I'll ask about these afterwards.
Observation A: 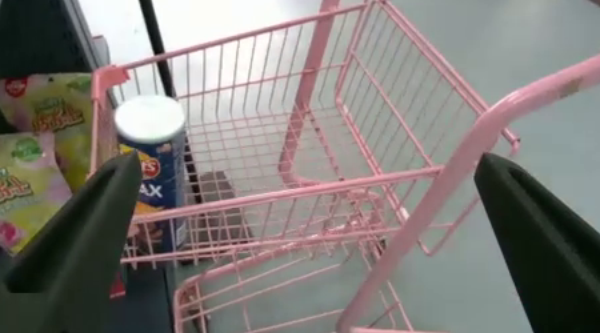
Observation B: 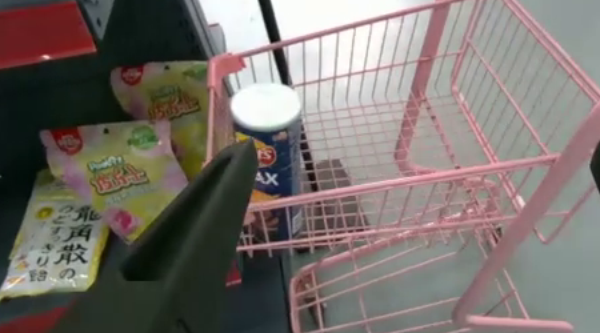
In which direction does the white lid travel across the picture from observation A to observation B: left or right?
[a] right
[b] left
a
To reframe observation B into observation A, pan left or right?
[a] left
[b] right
b
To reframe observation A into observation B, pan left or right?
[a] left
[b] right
a
